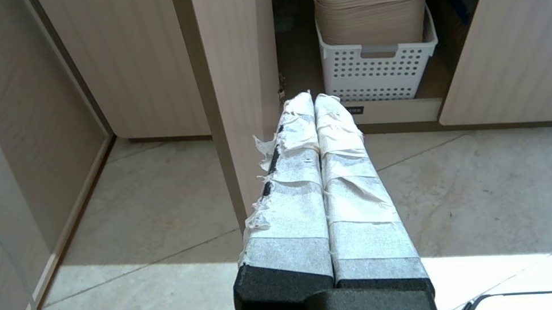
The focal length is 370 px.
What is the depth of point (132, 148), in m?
0.983
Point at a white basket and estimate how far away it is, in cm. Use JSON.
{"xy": [364, 78], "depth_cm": 87.3}
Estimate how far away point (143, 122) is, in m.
0.927
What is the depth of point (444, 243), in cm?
76.2
